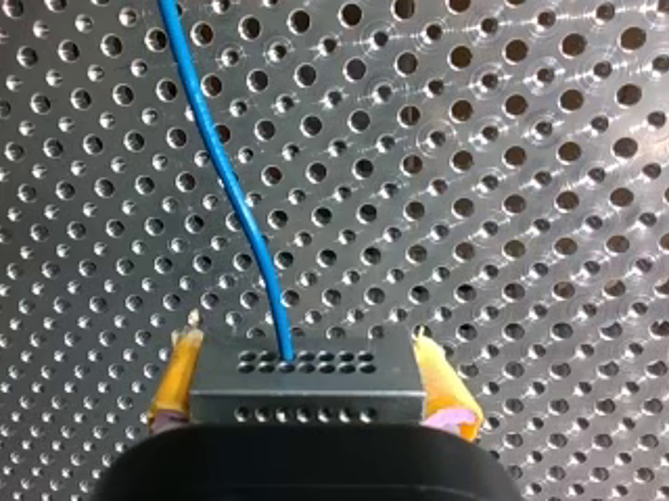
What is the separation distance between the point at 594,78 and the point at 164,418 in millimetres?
206

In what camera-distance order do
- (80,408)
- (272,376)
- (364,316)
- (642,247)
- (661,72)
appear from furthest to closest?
(80,408) > (364,316) > (642,247) > (661,72) > (272,376)

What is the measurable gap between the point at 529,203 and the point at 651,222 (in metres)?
0.048

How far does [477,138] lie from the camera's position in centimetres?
25.7

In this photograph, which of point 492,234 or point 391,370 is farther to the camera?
point 492,234

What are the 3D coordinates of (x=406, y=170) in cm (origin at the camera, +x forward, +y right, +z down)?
(26.8, 3.0, -3.4)

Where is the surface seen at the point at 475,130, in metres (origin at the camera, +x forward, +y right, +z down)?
(0.256, 0.056, -0.048)

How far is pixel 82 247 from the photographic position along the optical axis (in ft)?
0.985

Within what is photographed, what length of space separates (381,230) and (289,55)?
0.083m

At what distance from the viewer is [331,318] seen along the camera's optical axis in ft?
0.977

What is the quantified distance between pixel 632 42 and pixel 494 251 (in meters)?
0.093

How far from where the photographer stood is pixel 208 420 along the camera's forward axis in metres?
0.109

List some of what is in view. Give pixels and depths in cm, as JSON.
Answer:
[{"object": "connector", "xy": [308, 380], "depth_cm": 11.1}]

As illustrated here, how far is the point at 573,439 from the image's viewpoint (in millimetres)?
306

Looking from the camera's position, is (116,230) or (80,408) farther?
(80,408)

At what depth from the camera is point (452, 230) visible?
27.4 centimetres

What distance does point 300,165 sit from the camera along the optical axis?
27.1 centimetres

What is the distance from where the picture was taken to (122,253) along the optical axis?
0.299 metres
